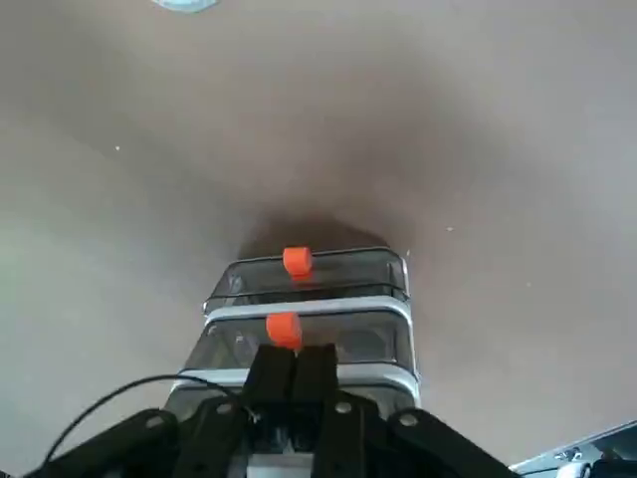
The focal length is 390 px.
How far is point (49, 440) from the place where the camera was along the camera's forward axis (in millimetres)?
480

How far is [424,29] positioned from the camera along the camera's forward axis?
190 millimetres

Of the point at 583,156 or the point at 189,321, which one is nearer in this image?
the point at 583,156

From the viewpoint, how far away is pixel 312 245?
0.882 feet

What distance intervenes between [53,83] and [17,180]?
0.284 ft

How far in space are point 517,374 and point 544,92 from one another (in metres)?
0.222

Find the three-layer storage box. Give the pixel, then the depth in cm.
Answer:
(310, 298), 23.2 cm

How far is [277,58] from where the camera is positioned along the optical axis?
0.206 m

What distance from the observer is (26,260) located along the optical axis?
31.4 centimetres

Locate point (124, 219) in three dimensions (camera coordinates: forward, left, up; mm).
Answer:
(278, 143, 17)

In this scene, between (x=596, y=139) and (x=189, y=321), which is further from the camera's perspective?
(x=189, y=321)

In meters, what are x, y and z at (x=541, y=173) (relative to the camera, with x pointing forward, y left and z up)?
(0.221, -0.127, 0.040)

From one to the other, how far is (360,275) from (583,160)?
0.465ft

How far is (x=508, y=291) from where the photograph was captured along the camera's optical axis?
26.8cm

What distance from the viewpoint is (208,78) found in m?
0.216

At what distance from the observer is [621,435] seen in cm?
33.8

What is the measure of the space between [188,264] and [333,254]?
115mm

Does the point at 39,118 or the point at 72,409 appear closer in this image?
the point at 39,118
